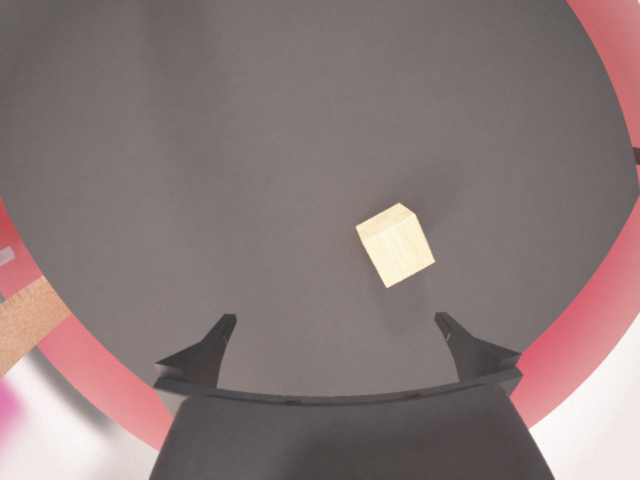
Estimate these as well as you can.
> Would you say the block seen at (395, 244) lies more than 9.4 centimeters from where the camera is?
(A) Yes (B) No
A
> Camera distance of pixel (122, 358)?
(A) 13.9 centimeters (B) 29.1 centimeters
B
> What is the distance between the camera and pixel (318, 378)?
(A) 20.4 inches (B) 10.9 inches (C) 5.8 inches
B
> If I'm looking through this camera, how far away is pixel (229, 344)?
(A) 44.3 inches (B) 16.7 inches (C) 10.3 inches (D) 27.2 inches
C
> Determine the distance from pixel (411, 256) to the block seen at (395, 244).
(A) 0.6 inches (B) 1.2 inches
A
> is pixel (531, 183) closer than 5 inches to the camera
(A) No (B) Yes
A
